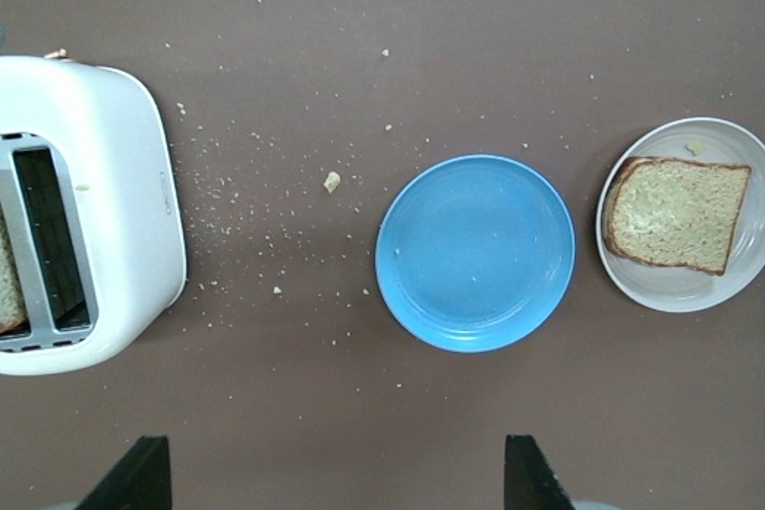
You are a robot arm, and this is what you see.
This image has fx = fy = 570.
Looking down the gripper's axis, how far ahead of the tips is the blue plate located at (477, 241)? 409 mm in the pointing direction.
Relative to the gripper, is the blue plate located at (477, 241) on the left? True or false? False
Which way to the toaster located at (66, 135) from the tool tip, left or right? Left, that's it.
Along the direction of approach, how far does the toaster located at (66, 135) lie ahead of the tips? About 219 mm along the axis.
